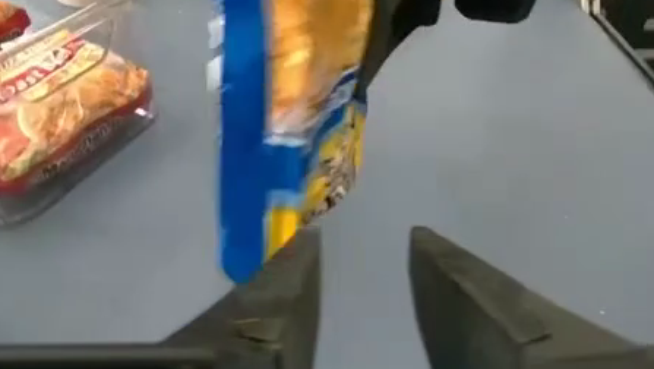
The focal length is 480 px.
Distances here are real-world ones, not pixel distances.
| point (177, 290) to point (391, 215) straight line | 13 cm. |
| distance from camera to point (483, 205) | 30 cm. |
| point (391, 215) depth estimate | 30 cm. |
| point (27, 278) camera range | 26 cm. |
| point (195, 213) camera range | 29 cm. |
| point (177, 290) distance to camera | 26 cm. |
